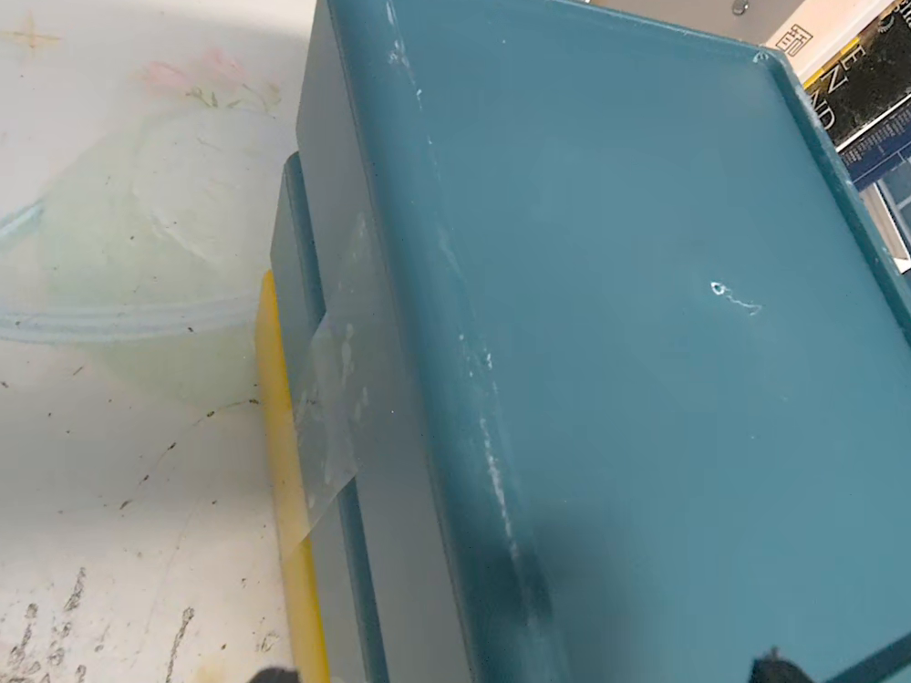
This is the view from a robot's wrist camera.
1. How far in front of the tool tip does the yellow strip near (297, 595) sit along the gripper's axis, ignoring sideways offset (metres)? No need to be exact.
0.12 metres
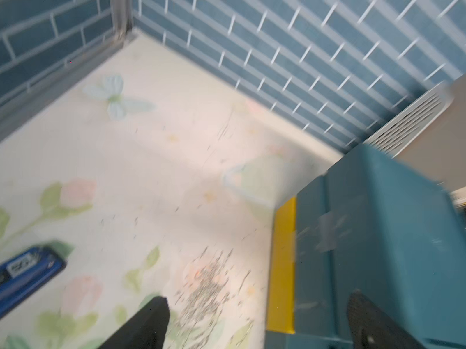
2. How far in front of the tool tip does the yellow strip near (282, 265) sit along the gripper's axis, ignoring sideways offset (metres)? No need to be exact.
0.17 metres
